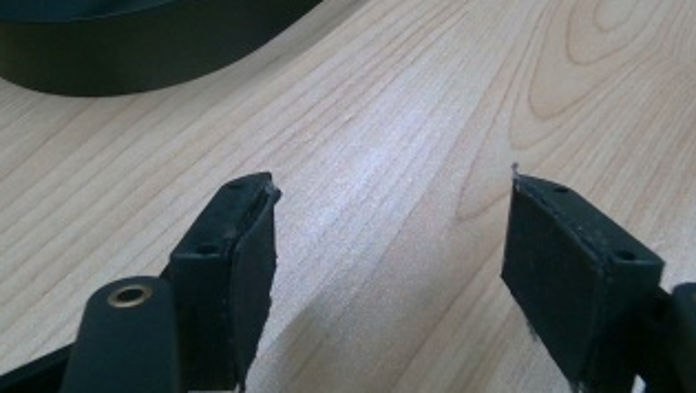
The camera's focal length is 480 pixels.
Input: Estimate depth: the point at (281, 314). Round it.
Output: Roughly 5 in.
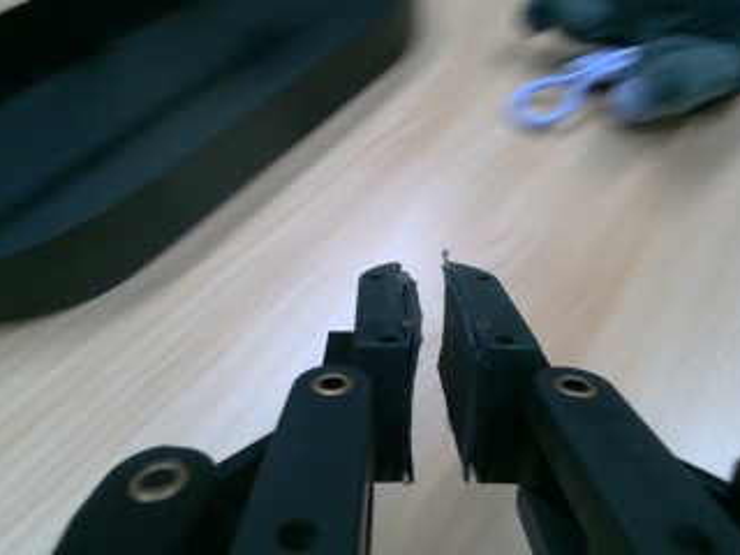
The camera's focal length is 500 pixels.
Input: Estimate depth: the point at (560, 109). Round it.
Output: Roughly 8 in.
